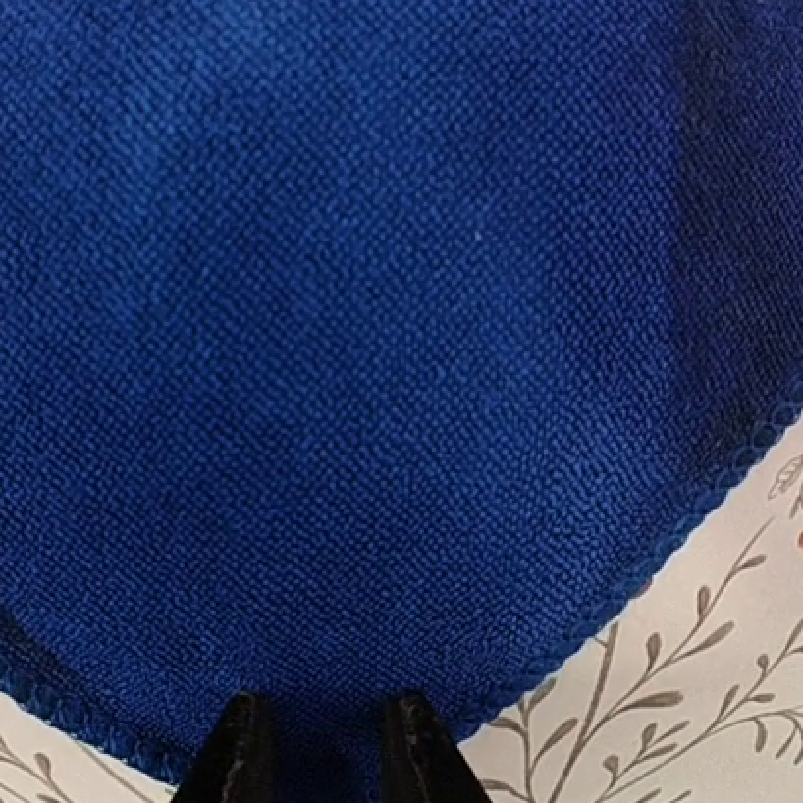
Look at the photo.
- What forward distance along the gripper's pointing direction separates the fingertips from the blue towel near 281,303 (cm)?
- 0.9 cm
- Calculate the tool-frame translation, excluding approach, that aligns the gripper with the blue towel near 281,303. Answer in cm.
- left by 0.5 cm, up by 6.3 cm
